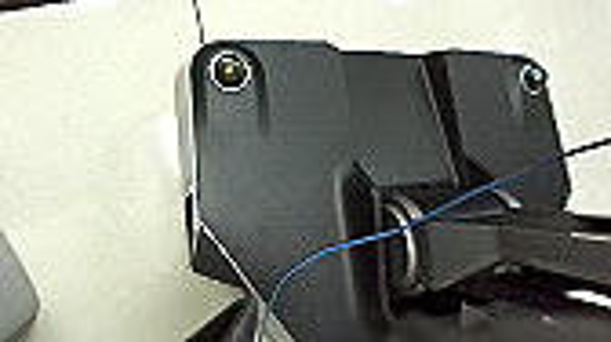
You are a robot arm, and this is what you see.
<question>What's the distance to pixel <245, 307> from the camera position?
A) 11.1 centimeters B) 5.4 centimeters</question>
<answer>A)</answer>
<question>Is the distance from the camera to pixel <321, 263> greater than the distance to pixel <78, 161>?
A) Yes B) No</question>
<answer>B)</answer>
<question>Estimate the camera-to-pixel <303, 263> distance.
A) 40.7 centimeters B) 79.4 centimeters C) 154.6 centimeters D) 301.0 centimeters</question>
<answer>A)</answer>
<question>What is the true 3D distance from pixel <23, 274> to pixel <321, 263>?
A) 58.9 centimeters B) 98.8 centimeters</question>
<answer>A)</answer>
